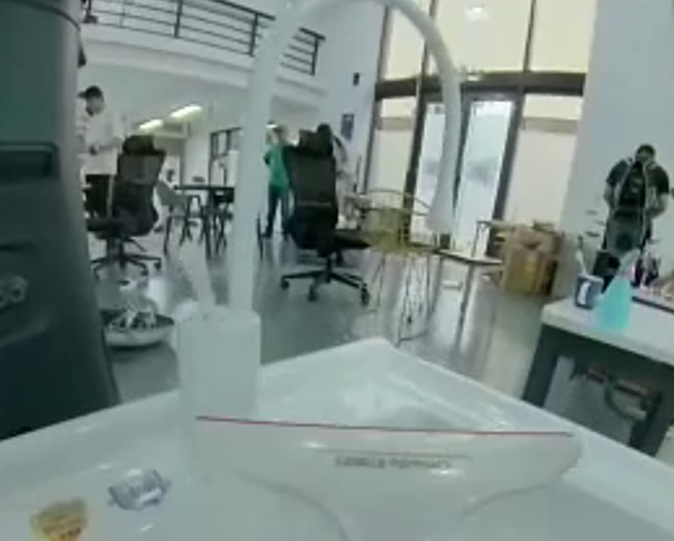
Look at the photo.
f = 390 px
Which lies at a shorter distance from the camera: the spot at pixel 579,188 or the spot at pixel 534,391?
The spot at pixel 534,391
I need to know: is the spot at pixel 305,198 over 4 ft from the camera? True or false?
True
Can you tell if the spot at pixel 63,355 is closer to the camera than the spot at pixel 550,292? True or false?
True
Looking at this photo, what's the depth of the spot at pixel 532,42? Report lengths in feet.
Around 15.1 ft
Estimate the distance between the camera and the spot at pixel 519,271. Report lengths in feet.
Around 13.4 ft
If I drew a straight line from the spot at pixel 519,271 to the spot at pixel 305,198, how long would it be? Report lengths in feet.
Around 8.5 ft
